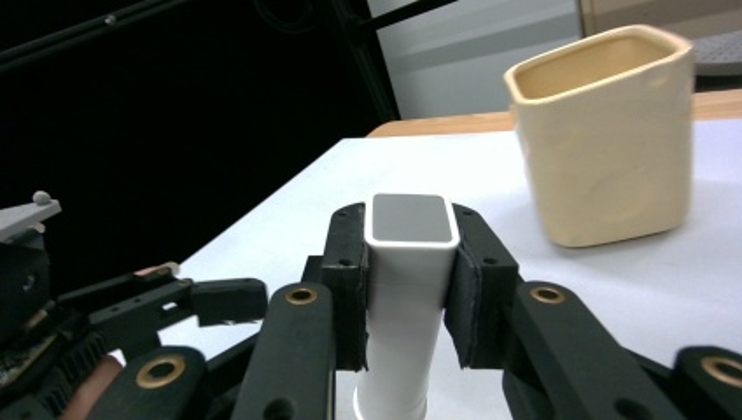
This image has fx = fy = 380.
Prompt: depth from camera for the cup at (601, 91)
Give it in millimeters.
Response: The cup at (601, 91) sits about 183 millimeters away.

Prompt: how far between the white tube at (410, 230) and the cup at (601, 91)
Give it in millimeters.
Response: They're about 153 millimeters apart.

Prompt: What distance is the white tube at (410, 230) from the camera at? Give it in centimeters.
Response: Close to 8.8 centimeters.

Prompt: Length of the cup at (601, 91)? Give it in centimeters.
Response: My estimate is 12.8 centimeters.

